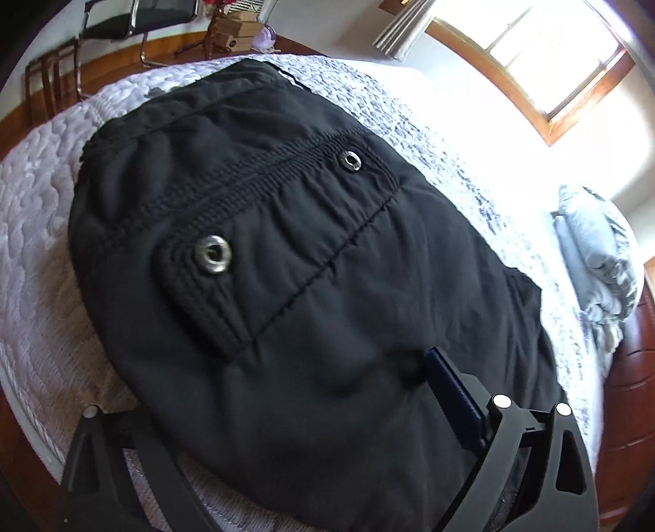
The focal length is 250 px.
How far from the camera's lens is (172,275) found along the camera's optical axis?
0.07 metres

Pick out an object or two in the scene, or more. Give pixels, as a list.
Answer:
- chair (135, 20)
- folded grey blanket (594, 253)
- bright window (544, 53)
- quilted white mattress (37, 229)

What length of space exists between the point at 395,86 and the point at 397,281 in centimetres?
78.0

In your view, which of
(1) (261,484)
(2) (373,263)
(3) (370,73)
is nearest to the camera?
(1) (261,484)

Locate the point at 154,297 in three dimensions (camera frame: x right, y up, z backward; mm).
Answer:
(-55, -6, -65)

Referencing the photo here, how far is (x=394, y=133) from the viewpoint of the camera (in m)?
0.34

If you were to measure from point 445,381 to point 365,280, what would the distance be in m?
0.06

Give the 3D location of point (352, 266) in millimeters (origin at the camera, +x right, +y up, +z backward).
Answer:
(10, 5, -103)

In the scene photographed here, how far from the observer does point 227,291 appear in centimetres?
7.6

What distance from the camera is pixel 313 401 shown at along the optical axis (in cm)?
8.1

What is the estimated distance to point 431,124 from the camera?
0.55 m

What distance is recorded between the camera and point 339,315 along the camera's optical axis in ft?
0.31

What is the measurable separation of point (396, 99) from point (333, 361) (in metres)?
0.65

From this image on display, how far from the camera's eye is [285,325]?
84 millimetres

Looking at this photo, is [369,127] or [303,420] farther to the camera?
[369,127]

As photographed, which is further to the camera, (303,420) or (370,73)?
(370,73)

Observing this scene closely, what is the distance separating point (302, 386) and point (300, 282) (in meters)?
0.04

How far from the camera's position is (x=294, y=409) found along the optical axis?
0.08 meters
